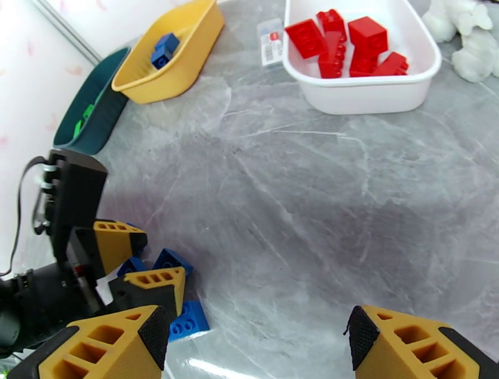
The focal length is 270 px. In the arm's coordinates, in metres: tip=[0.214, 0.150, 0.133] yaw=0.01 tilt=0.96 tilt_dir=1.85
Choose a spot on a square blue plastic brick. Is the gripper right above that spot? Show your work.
Square blue plastic brick: at (191, 323)
Going straight down, the gripper lands at: (314, 309)
Gap right in the picture ≈ -0.107 m
Gap up in the picture ≈ -0.013 m
Picture right, in the arm's axes = (cos(yaw), sin(yaw)) = (cos(0.01), sin(0.01)) = (1.000, 0.010)
Picture up, in the arm's axes = (-sin(yaw), cos(yaw)) = (-0.010, 1.000)
Move = gap right × picture right + gap up × picture up = -0.107 × (1.000, 0.010) + (-0.013) × (-0.010, 1.000) = (-0.107, -0.014) m
New position = tip + move = (0.214, 0.150) + (-0.107, -0.014) = (0.107, 0.136) m
Length of the move = √((-0.107)² + (-0.014)²) = 0.108 m
Lined up (within 0.02 m)? 0.108 ≥ 0.02, so no
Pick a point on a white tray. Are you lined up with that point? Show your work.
White tray: at (345, 95)
Going straight down, the gripper lands at: (314, 309)
Gap right in the picture ≈ 0.054 m
Gap up in the picture ≈ 0.175 m
Picture right, in the arm's axes = (cos(yaw), sin(yaw)) = (cos(0.01), sin(0.01)) = (1.000, 0.010)
Picture up, in the arm's axes = (-sin(yaw), cos(yaw)) = (-0.010, 1.000)
Move = gap right × picture right + gap up × picture up = 0.054 × (1.000, 0.010) + 0.175 × (-0.010, 1.000) = (0.052, 0.176) m
New position = tip + move = (0.214, 0.150) + (0.052, 0.176) = (0.266, 0.326) m
Length of the move = √(0.052² + 0.176²) = 0.184 m
Lined up (within 0.02 m)? 0.184 ≥ 0.02, so no
